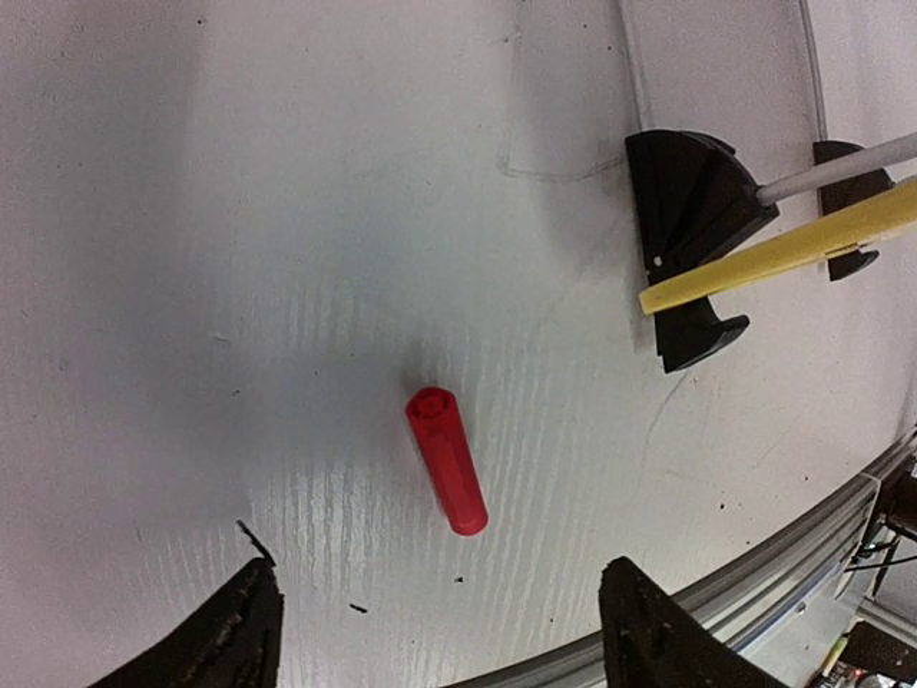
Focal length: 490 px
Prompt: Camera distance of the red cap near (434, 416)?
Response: 11.9 centimeters

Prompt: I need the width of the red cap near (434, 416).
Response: 1.1 centimeters

